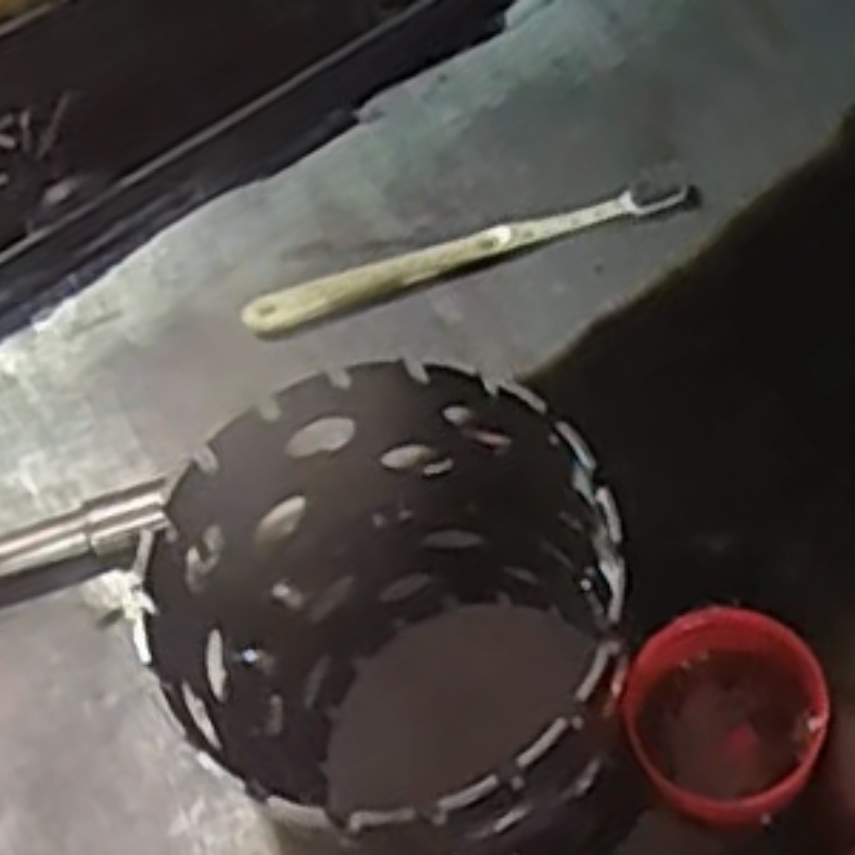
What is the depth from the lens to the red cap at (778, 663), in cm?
54.6
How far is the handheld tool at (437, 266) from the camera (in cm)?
64.2
